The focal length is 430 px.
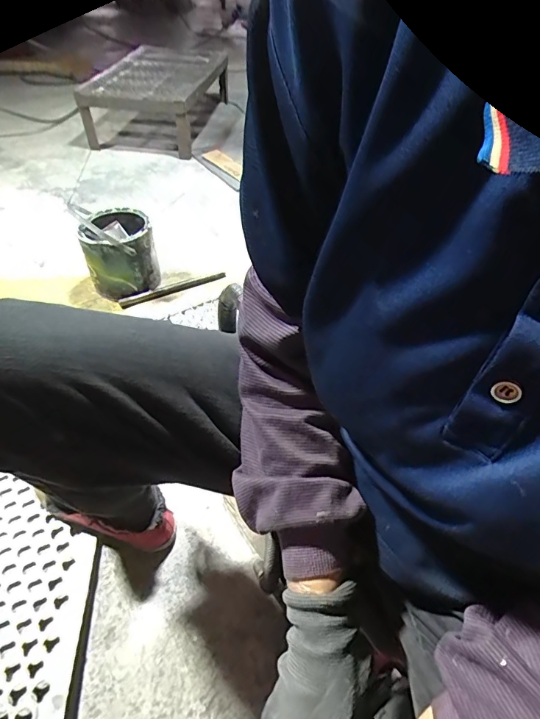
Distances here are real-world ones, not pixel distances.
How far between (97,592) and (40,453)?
0.357 metres

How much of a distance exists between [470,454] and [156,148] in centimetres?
156.5

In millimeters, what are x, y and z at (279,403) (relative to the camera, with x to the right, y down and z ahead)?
(7, 34, 329)

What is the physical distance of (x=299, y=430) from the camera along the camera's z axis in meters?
0.319

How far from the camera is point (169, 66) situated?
1738 millimetres

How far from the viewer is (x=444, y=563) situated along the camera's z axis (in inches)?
11.52

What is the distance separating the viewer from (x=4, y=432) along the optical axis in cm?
29.7

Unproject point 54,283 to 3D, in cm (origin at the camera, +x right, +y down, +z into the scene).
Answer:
(-57.4, -20.2, 113.0)

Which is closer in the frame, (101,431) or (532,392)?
(532,392)

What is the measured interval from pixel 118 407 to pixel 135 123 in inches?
62.82

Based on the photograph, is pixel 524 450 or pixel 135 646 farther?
pixel 135 646

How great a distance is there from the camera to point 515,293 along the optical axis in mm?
161

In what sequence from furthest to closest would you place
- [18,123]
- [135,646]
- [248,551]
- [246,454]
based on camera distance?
1. [18,123]
2. [248,551]
3. [135,646]
4. [246,454]

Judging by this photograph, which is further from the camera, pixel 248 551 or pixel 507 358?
pixel 248 551

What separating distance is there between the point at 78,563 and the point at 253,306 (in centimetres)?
49.9

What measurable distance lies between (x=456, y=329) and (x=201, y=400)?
229 millimetres

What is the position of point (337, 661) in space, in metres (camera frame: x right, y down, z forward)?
(0.045, 0.201, 0.283)

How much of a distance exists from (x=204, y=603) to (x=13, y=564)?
27.4cm

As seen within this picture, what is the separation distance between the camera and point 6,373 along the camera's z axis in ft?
0.943

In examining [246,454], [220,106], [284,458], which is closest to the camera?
[284,458]

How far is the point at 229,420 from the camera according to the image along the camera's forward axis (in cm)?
36.9

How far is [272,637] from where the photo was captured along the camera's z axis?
1.779ft

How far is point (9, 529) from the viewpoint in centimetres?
62.7
